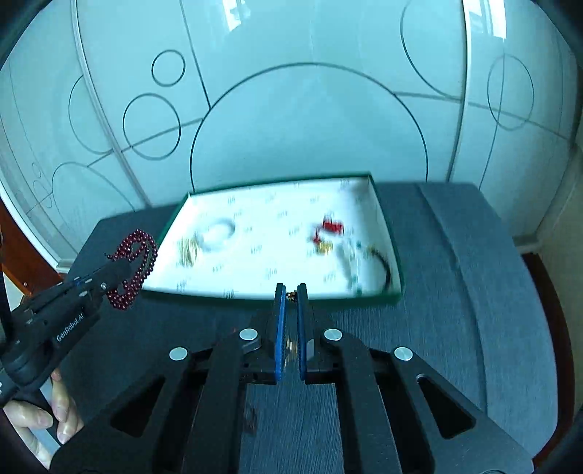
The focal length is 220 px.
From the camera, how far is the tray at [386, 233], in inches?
10 in
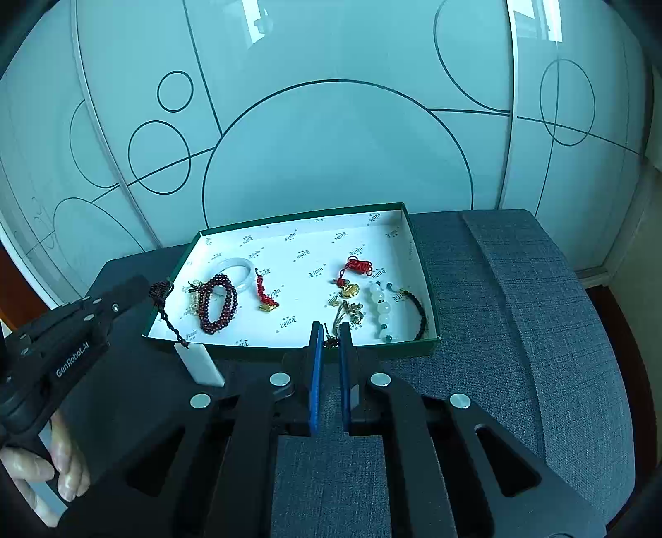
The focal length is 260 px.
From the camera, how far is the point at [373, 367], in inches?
3 in
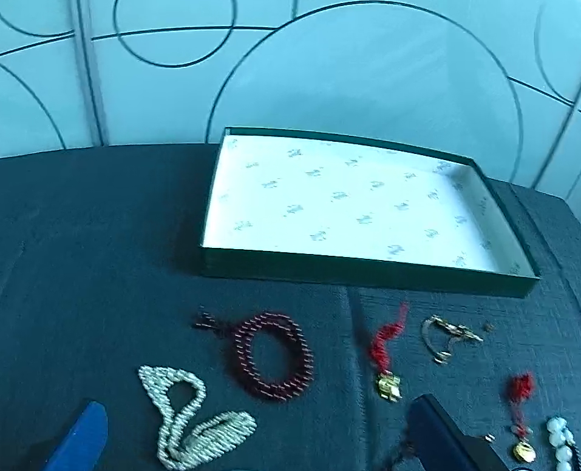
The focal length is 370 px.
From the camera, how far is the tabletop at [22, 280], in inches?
11 in
